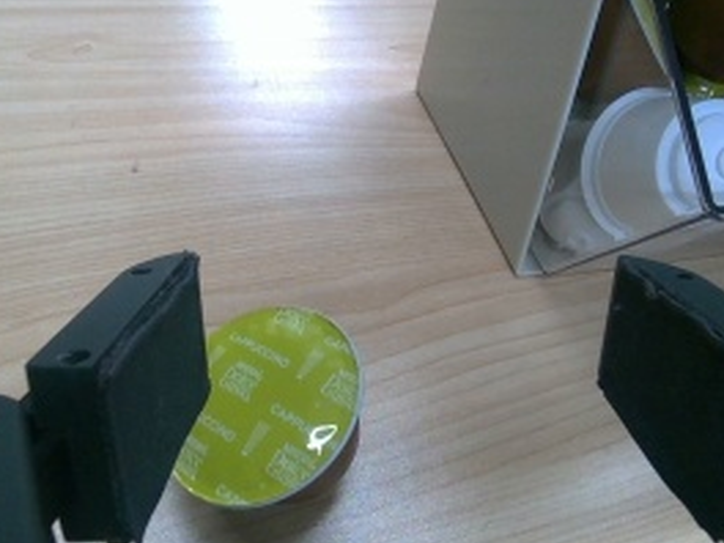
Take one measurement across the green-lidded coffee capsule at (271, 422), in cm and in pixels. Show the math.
Actual size ≈ 5.1 cm
Endpoints: (250, 506), (300, 309)
Size in the image = √((300 − 250)² + (506 − 309)²) = 203 px
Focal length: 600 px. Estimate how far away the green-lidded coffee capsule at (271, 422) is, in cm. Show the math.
Depth = focal length × actual size / size in the image = 600 × 5.1 / 203 = 15.1 cm
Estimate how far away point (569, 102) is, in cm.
19.1
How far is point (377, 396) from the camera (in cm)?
19.2
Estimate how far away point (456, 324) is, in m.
0.214
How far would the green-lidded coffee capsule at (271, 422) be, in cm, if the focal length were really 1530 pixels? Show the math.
Depth = focal length × actual size / size in the image = 1530 × 5.1 / 203 = 38.4 cm
